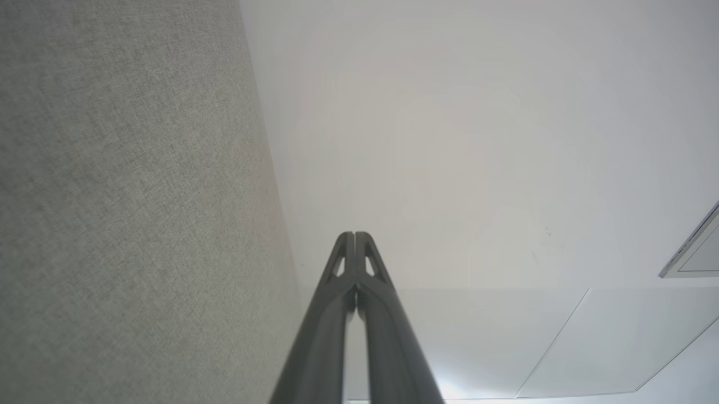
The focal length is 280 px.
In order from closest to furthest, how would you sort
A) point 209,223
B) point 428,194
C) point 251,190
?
point 209,223 < point 251,190 < point 428,194

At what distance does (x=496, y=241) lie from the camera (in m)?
0.497

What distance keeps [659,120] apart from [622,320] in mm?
484

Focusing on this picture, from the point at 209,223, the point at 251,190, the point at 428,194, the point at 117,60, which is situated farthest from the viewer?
the point at 428,194

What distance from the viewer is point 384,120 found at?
394mm

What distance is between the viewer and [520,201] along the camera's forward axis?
44.0cm

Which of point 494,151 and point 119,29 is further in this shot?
point 494,151

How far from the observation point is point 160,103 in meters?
0.179

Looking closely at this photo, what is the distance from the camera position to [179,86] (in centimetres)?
19.8

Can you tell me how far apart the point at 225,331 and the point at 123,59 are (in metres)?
0.228

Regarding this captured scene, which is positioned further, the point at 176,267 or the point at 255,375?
the point at 255,375

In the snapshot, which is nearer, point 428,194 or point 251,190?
point 251,190

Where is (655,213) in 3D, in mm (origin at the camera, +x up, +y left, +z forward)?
(-37, -503, 442)

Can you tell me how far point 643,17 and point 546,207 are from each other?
0.944ft

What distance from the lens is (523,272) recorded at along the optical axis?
1.770 feet

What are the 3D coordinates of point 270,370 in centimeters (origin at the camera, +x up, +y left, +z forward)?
(-24.2, 11.8, 36.6)

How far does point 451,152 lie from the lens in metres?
0.409

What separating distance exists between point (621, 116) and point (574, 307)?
1.396 feet

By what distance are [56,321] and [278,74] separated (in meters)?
0.339

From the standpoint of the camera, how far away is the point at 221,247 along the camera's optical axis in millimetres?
243

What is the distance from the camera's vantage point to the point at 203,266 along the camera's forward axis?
0.709 feet

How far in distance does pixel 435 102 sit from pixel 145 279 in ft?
1.181

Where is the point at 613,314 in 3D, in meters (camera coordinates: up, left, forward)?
(-0.270, -0.561, 0.577)
